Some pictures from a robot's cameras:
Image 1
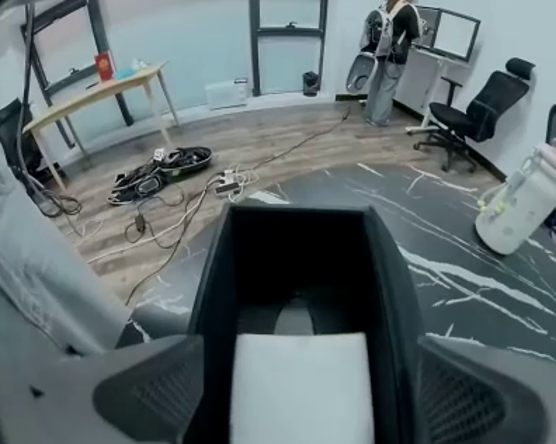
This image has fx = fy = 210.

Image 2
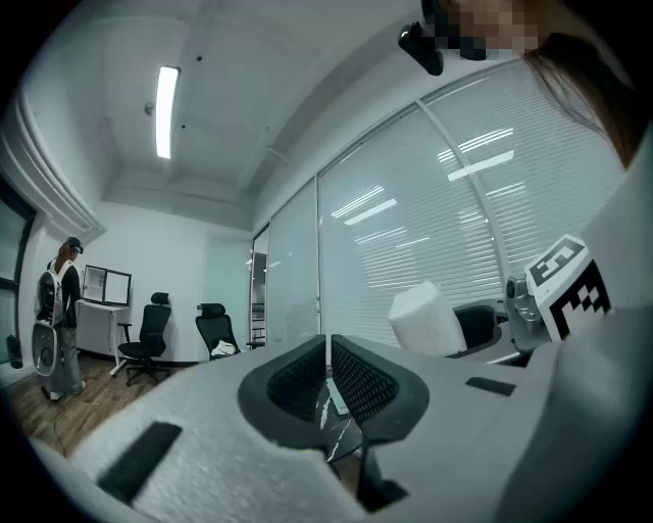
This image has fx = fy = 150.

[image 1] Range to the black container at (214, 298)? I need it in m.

About 0.14 m.

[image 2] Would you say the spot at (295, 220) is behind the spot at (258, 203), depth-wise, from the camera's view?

Nope.

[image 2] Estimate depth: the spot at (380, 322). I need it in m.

0.80 m, roughly.

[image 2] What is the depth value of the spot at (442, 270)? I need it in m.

I'd estimate 0.62 m.

